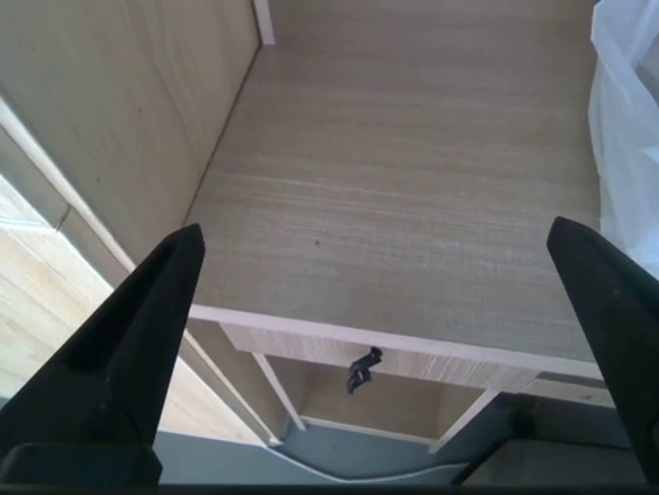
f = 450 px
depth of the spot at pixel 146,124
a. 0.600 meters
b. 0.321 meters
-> b. 0.321 meters
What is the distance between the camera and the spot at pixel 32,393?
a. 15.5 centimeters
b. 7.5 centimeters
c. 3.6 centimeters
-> b. 7.5 centimeters
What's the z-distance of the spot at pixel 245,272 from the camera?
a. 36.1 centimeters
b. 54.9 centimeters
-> a. 36.1 centimeters
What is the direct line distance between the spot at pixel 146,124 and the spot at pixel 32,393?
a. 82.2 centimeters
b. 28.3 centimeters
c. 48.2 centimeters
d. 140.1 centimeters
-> b. 28.3 centimeters
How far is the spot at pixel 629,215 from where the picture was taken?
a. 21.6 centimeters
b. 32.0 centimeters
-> b. 32.0 centimeters
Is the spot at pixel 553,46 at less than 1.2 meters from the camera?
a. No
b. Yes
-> b. Yes
